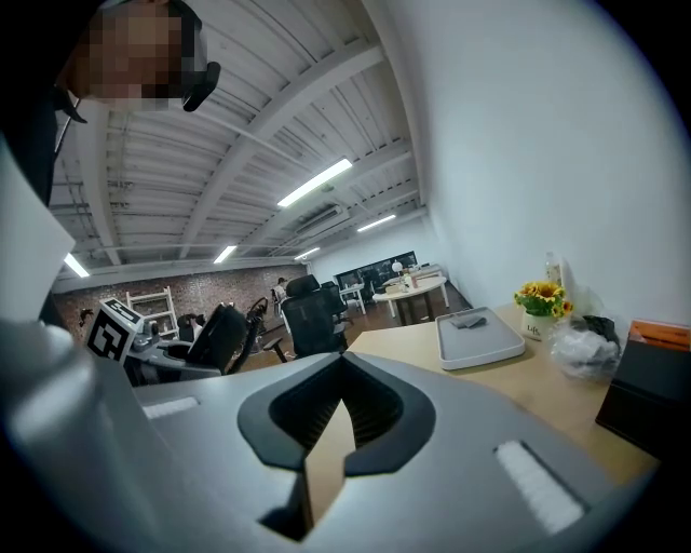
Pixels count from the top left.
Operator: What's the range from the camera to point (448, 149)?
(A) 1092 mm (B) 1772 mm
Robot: (A) 1092 mm
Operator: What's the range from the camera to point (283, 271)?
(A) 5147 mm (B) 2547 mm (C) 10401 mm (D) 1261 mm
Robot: (A) 5147 mm
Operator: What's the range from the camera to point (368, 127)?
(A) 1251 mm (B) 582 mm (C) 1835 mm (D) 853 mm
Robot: (C) 1835 mm
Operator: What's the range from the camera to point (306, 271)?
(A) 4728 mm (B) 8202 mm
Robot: (A) 4728 mm
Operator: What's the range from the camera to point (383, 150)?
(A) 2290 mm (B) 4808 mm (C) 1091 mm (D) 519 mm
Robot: (A) 2290 mm
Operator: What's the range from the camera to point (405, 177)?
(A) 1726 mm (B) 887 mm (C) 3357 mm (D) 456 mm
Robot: (C) 3357 mm
